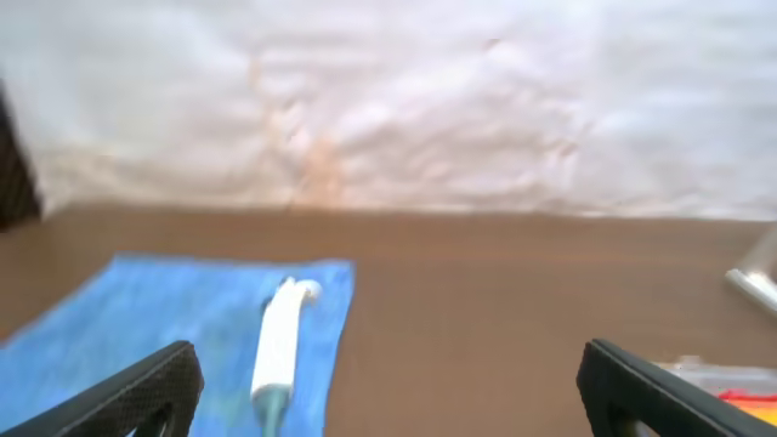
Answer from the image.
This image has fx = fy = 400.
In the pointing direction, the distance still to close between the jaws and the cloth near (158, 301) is 243mm.
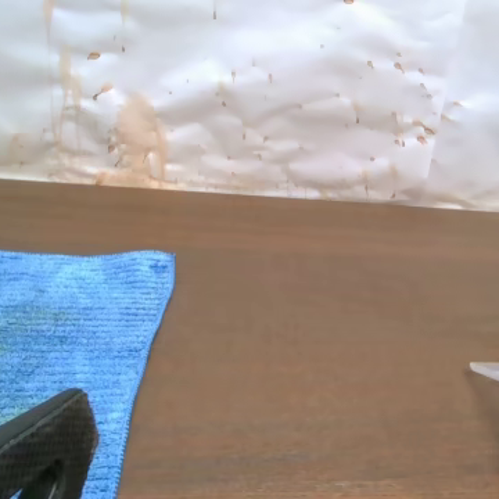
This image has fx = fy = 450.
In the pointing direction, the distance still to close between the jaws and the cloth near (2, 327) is 193mm.
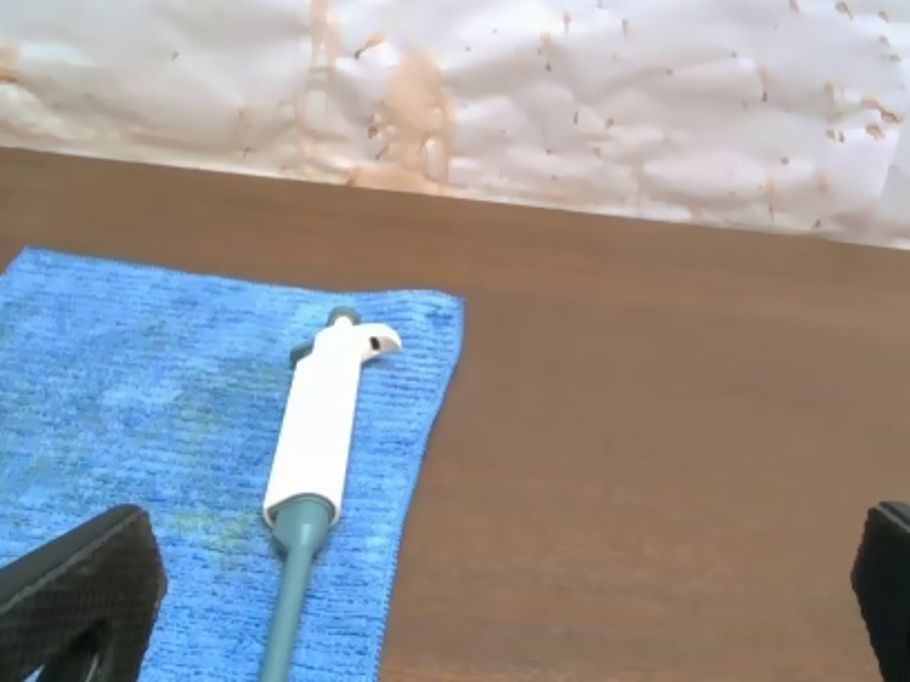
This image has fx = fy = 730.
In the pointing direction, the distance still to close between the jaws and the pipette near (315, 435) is 188mm.
